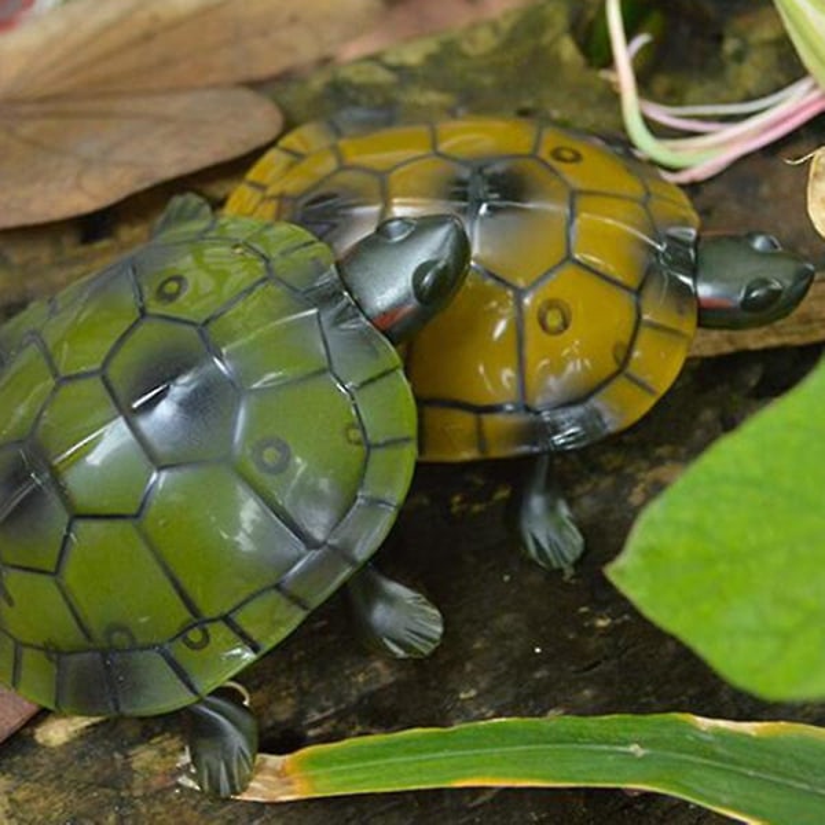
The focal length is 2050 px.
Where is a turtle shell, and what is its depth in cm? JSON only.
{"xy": [528, 271], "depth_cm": 39.1}
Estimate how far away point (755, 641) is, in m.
0.25
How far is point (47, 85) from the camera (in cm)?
44.1
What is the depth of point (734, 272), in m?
0.40
